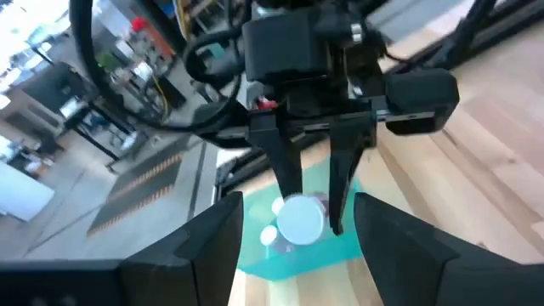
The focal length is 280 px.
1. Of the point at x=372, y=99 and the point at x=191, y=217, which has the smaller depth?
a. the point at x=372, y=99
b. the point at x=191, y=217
a
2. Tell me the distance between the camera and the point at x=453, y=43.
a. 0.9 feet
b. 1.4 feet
b
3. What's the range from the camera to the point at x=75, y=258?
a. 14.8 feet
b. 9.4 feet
b
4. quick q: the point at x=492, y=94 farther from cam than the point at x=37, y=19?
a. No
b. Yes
a
